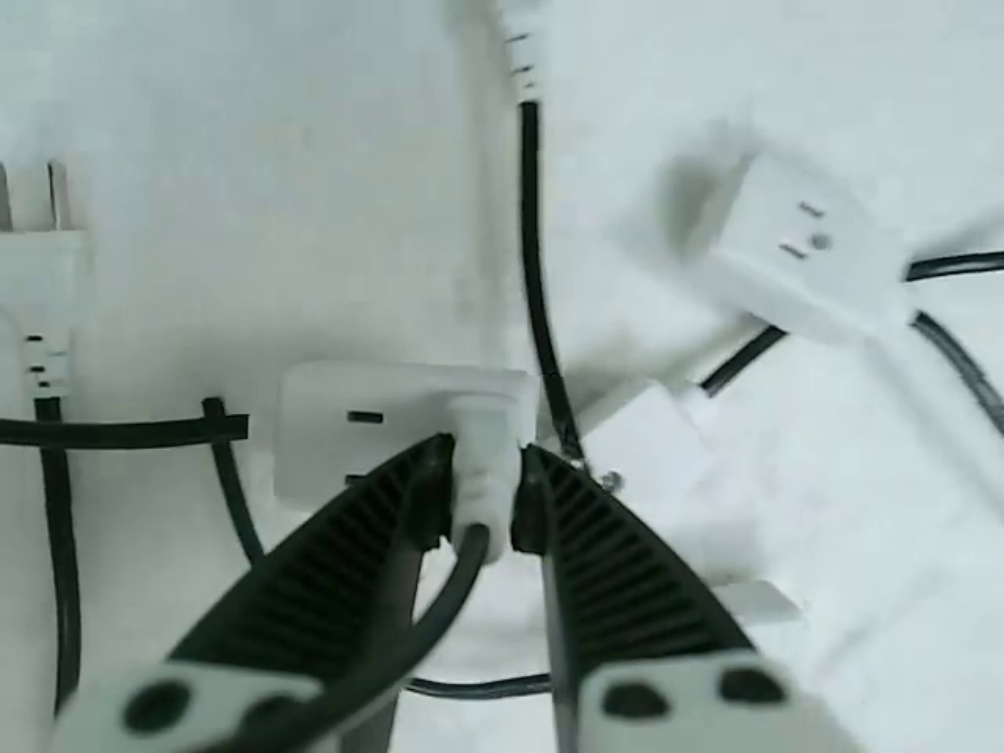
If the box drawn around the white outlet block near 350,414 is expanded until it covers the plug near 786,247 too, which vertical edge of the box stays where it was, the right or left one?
Left.
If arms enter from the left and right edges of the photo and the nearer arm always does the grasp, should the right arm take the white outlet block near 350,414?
No.
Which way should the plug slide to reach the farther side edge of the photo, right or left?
Left.
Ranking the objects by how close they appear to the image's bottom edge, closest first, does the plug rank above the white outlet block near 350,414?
No.
